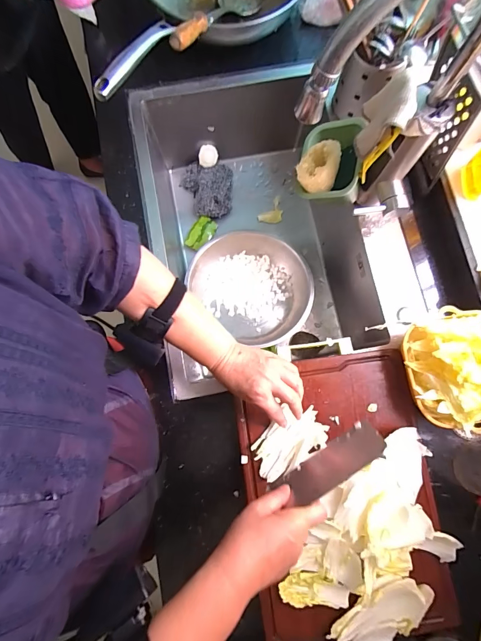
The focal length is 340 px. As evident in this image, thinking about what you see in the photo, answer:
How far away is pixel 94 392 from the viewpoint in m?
0.288

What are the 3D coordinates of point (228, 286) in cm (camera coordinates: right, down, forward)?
(-2.8, -7.9, 80.2)

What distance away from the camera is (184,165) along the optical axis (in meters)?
0.837

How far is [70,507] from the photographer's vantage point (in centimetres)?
24.4

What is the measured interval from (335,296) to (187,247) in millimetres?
375

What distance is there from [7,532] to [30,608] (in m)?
0.053

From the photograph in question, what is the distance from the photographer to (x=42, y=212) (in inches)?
11.37

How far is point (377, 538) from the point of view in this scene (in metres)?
0.461

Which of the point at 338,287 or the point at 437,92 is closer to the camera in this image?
the point at 437,92

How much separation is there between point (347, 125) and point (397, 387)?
1.441 feet

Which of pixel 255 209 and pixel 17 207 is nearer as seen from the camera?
pixel 17 207

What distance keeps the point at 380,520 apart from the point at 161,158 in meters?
0.825

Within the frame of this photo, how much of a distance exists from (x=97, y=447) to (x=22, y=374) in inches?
3.76

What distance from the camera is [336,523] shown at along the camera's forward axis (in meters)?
0.485

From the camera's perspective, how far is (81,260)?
340 millimetres

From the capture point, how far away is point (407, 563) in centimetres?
48.2

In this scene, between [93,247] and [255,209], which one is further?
[255,209]

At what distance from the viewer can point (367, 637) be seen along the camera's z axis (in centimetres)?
46.7

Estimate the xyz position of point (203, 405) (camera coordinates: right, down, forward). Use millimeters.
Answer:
(-60, 139, 563)

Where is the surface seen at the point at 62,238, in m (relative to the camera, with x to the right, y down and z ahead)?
(-0.161, -0.074, 0.311)

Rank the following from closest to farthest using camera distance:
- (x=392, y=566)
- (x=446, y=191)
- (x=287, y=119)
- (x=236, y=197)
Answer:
1. (x=392, y=566)
2. (x=446, y=191)
3. (x=287, y=119)
4. (x=236, y=197)

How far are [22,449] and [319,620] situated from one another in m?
0.487

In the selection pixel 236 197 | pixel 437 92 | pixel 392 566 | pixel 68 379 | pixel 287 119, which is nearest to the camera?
pixel 68 379
